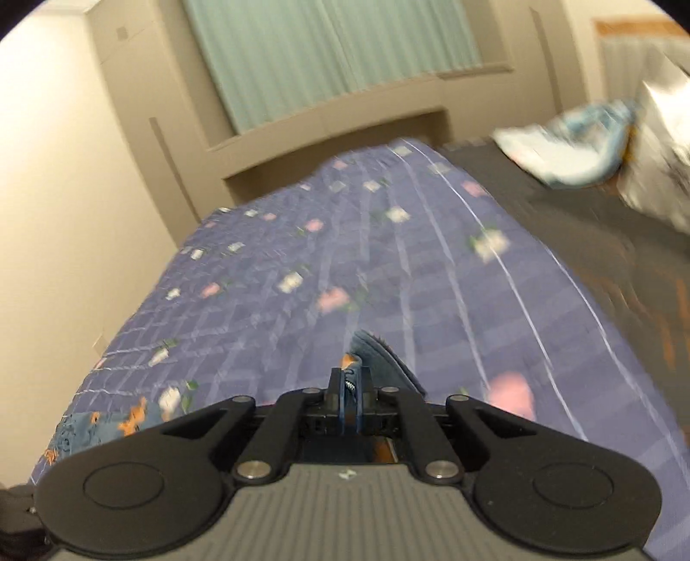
The camera sees the spot at pixel (378, 30) at a depth of 152 cm.
The estimated depth of the spot at pixel (436, 326) from the camera is 34 cm.
From where the picture was taken, the spot at pixel (520, 152) is about 79 cm away.
